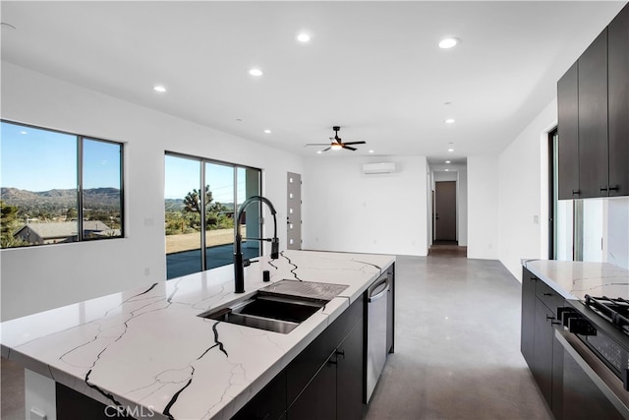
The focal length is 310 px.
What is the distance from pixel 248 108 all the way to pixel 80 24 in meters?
2.21

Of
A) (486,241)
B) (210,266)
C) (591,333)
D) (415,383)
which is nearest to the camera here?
(591,333)

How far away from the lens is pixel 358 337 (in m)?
1.82

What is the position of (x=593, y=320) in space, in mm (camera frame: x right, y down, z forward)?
(1168, 462, 1313)

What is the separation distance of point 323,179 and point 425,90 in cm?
563

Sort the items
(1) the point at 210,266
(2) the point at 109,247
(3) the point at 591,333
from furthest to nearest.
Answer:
(1) the point at 210,266 → (2) the point at 109,247 → (3) the point at 591,333

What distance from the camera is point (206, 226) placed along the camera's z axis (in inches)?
221

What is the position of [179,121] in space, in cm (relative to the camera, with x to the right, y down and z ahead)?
(-216, -141, 500)

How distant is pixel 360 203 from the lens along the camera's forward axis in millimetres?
8891

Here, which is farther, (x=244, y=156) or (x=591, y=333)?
(x=244, y=156)

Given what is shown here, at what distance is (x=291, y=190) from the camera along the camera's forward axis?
852cm

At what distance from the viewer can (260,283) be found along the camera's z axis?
178 centimetres

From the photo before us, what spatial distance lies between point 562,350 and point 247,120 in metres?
4.69

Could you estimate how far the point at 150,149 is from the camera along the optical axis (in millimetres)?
4555

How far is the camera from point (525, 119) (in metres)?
4.66

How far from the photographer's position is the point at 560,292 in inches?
68.4

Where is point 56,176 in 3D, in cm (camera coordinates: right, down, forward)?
(-300, -39, 365)

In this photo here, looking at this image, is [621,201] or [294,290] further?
[621,201]

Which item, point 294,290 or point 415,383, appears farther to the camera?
point 415,383

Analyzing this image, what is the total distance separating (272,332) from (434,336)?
2684 millimetres

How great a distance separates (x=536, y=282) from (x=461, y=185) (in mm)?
8500

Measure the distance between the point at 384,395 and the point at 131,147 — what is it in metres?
4.25

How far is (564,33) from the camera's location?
2367mm
